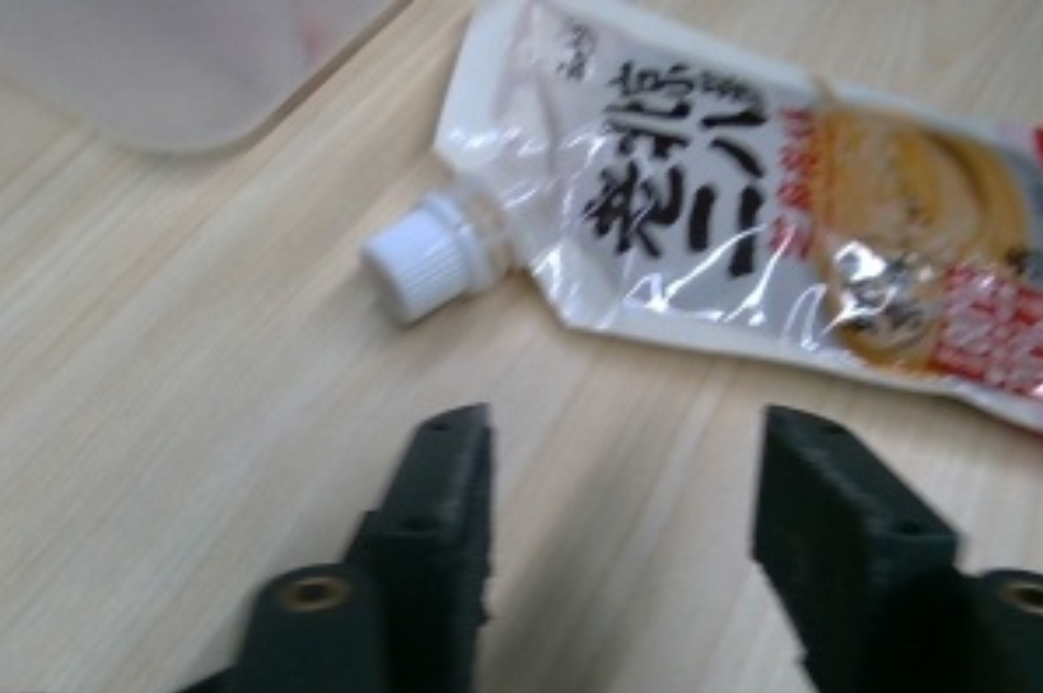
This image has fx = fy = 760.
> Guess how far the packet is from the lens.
Roughly 153 mm.
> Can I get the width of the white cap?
Roughly 20 mm.
